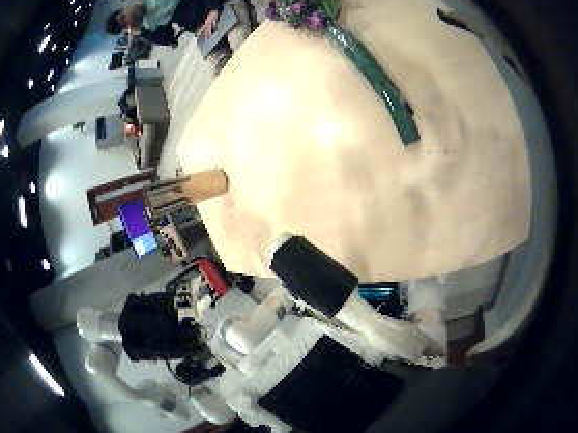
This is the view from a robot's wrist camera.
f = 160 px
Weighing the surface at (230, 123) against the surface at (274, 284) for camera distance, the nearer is the surface at (230, 123).
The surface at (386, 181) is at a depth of twenty-eight centimetres.
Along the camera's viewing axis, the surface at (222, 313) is one hundred ninety-six centimetres out.
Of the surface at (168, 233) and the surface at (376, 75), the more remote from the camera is the surface at (168, 233).
